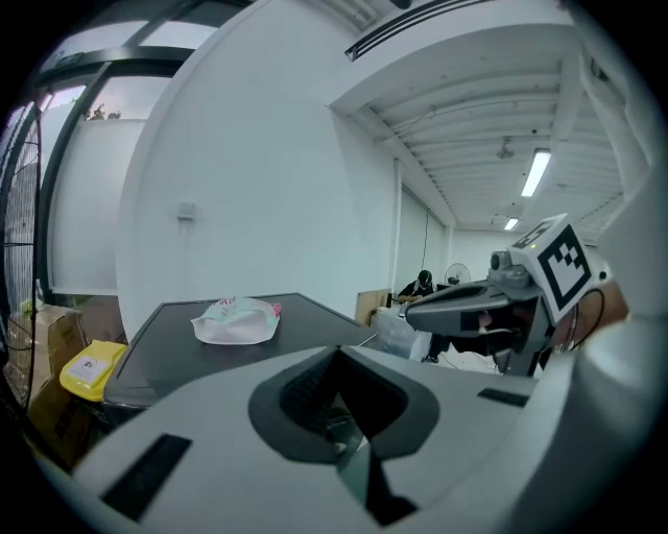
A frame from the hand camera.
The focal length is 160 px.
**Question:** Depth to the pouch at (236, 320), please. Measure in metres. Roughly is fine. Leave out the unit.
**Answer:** 0.29

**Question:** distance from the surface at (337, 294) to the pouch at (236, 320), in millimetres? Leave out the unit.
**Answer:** 1074

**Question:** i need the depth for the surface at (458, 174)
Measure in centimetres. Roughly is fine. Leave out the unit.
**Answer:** 207

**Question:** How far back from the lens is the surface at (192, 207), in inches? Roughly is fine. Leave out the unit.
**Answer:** 24

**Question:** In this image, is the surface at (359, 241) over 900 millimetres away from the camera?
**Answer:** yes

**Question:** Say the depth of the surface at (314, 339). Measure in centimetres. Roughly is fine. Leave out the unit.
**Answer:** 36

